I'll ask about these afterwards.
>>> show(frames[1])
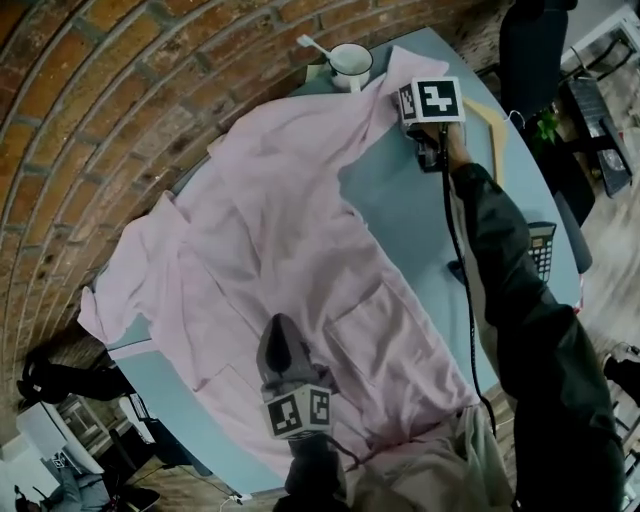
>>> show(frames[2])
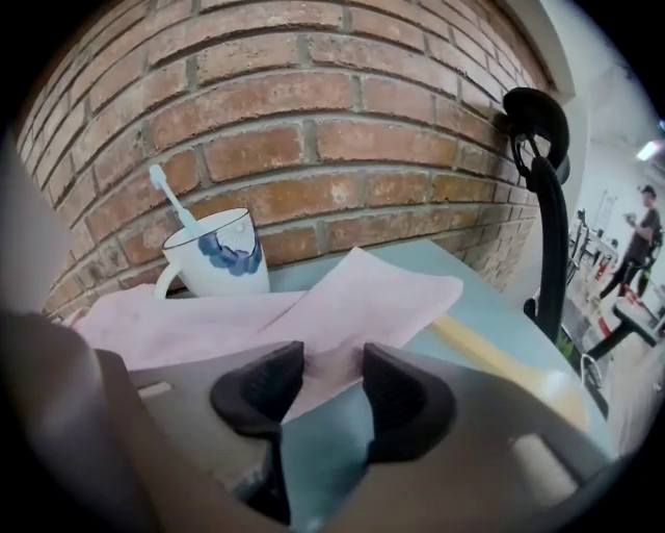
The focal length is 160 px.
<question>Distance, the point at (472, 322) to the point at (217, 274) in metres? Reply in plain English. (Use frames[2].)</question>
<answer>The vector from the point at (472, 322) to the point at (217, 274) has a length of 0.220 metres.</answer>
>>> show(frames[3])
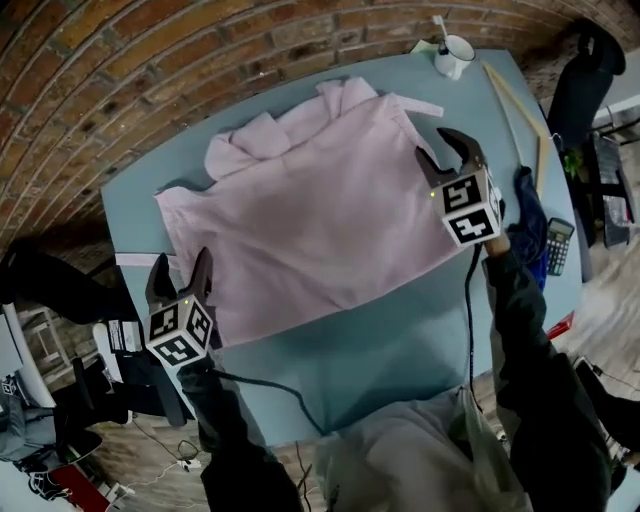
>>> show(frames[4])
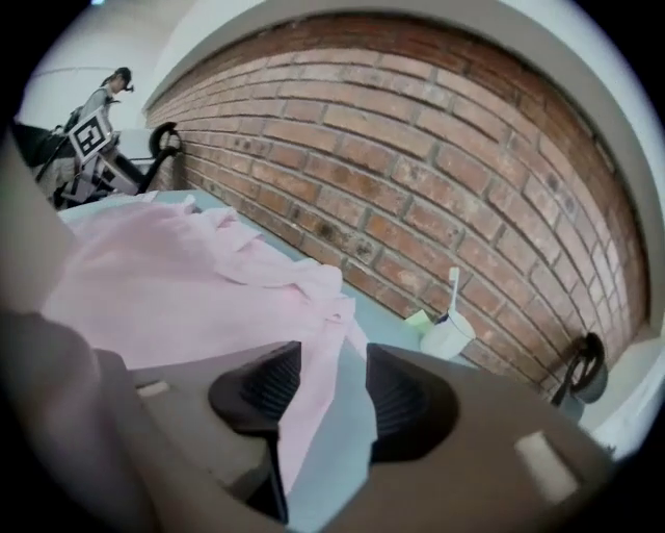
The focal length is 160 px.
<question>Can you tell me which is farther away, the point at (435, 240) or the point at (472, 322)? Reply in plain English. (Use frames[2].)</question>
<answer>Between the point at (435, 240) and the point at (472, 322), the one lying at greater depth is the point at (435, 240).</answer>
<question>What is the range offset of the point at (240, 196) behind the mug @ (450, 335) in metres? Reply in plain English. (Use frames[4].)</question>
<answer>From the viewpoint, the point at (240, 196) is farther than the mug @ (450, 335) by approximately 0.218 metres.</answer>
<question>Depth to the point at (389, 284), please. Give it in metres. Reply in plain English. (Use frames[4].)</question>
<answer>In camera coordinates, the point at (389, 284) has a depth of 0.330 metres.</answer>
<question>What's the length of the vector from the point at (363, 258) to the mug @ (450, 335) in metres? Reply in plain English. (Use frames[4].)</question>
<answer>The vector from the point at (363, 258) to the mug @ (450, 335) has a length of 0.222 metres.</answer>
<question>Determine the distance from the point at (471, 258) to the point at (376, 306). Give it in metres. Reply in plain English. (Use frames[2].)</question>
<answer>The 3D distance between the point at (471, 258) and the point at (376, 306) comes to 0.412 metres.</answer>
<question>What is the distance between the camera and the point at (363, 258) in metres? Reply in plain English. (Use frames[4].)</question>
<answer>The camera's distance to the point at (363, 258) comes out to 0.337 metres.</answer>
